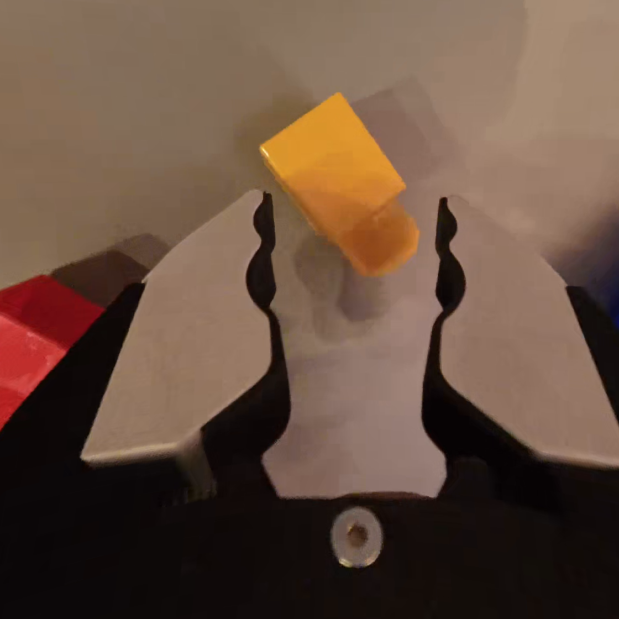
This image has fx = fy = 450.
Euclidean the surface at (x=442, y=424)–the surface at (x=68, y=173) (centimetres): 15.1
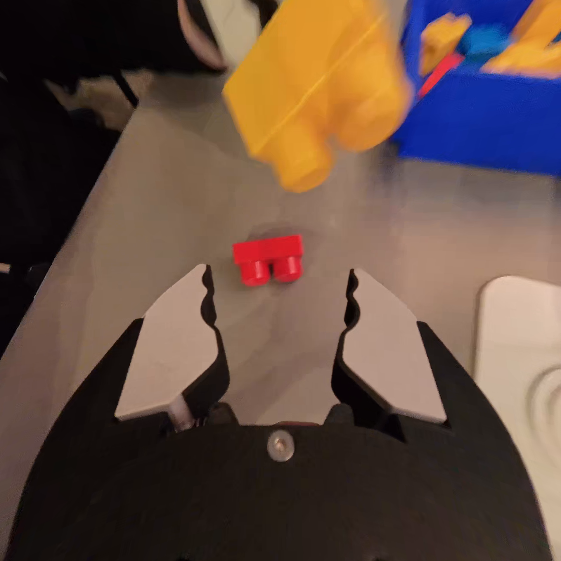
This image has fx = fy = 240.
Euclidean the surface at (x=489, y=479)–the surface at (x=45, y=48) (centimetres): 47.2
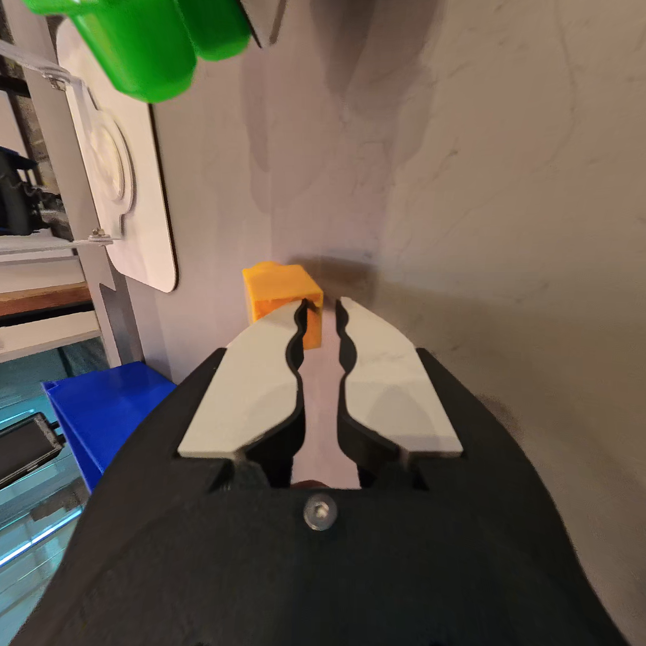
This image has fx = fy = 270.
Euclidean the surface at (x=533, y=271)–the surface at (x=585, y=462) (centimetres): 7.6
